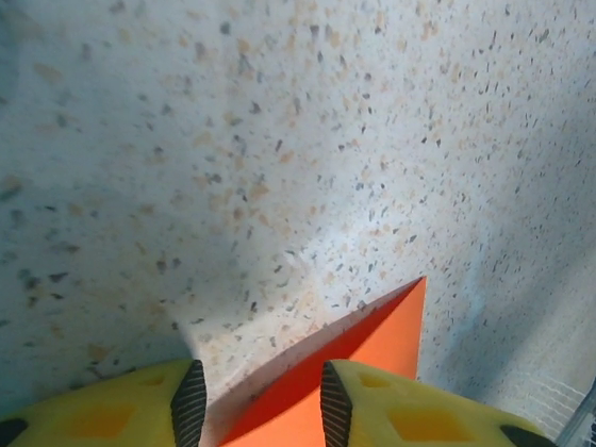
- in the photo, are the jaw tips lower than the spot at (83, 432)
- no
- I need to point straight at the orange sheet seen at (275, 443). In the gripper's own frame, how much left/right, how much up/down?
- 0.004 m right, then 0.036 m down
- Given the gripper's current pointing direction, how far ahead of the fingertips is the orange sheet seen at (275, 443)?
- 0.009 m
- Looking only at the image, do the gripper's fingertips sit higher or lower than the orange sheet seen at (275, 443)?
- higher
